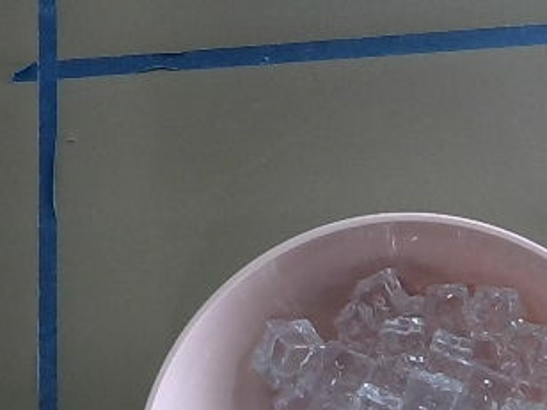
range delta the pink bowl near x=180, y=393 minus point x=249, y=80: -4 inches
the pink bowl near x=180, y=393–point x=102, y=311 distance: 4 inches
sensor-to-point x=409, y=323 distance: 14 inches
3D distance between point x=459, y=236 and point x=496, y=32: 5 inches
